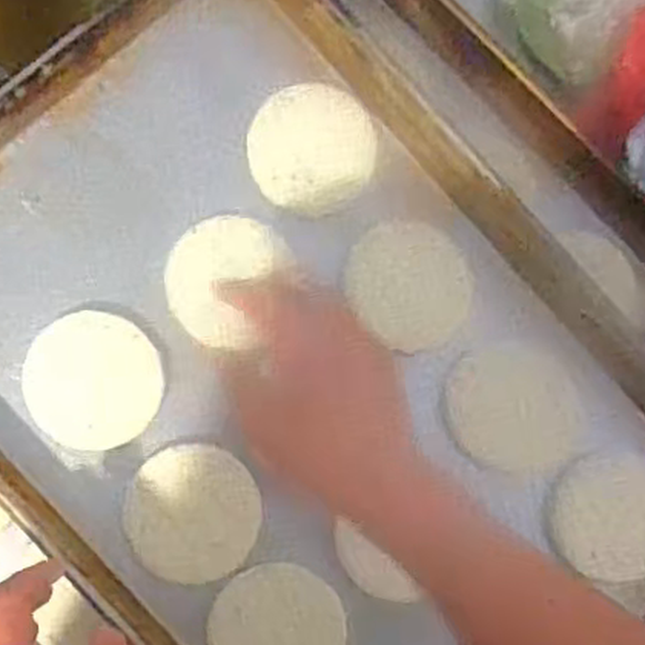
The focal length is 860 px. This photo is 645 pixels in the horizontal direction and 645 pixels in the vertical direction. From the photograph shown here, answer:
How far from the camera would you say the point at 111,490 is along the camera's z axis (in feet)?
1.924

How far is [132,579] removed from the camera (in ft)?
1.888

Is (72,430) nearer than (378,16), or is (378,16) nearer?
(72,430)

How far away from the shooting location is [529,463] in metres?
0.636

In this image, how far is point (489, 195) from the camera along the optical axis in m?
0.644

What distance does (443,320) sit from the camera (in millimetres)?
649

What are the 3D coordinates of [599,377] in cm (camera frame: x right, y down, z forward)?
(20.3, 4.1, 64.5)

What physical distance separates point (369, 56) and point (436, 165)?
0.092m

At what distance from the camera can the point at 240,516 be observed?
0.592 meters

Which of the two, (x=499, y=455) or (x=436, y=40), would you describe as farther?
(x=436, y=40)

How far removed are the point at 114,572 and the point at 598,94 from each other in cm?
52.8

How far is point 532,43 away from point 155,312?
389 mm

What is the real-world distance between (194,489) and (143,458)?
0.138ft

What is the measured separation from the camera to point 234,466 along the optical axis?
0.598m

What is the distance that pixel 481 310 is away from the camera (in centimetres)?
64.8

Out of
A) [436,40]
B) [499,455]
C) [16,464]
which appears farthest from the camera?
[436,40]

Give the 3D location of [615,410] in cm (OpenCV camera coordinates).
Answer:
(21.7, 6.7, 65.2)

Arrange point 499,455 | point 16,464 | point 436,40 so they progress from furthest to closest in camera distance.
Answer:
point 436,40 → point 499,455 → point 16,464

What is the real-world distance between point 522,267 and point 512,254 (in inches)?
0.51

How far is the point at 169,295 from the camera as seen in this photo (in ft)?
2.035

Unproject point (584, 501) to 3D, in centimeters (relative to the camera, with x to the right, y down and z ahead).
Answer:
(19.2, 13.3, 63.6)

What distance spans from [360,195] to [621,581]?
0.342 m
